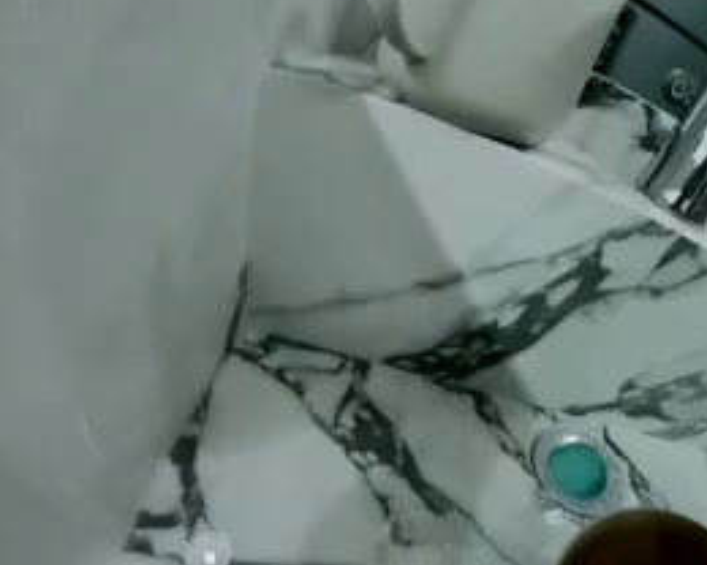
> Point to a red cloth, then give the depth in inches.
I can't see the red cloth here.
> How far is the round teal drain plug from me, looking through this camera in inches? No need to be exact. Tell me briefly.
7 in, roughly.
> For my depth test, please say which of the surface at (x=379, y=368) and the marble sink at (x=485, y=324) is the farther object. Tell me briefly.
The surface at (x=379, y=368), I'd say.
